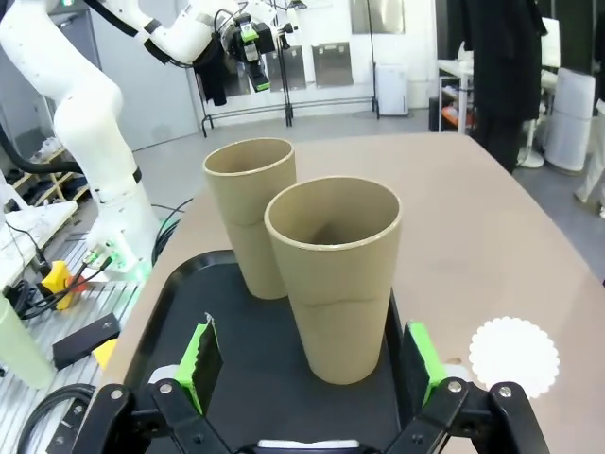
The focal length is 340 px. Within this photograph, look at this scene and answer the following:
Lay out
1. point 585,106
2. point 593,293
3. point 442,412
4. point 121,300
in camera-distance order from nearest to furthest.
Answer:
1. point 442,412
2. point 593,293
3. point 121,300
4. point 585,106

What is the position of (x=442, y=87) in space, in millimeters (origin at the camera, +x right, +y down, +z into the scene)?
(1252, -1368, 2802)

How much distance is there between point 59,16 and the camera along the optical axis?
9.351ft

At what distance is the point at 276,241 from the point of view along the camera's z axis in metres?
0.195

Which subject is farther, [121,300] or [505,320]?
[121,300]

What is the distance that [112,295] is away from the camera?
0.616m

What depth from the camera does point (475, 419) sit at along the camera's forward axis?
8.3cm

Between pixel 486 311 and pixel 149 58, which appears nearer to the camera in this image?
pixel 486 311

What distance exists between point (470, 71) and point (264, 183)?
2.682 metres

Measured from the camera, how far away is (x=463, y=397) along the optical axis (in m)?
0.084

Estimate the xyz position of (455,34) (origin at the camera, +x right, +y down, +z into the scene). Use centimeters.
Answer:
(167.8, -228.2, 318.0)

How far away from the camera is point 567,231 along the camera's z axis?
1.675 m

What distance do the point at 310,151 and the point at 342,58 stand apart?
3.343 m

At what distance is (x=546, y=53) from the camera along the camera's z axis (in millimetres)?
1991

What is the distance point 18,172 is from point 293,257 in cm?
297.3

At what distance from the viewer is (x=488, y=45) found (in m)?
1.526

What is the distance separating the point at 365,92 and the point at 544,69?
2041mm

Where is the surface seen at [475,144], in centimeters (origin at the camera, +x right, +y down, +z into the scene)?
(37.1, -20.1, 67.5)

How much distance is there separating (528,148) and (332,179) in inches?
112.01

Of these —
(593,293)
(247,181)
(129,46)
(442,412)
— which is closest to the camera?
(442,412)

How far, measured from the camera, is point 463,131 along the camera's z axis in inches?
100.43

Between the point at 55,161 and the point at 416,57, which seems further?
the point at 416,57

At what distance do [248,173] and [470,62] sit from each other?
2896 millimetres
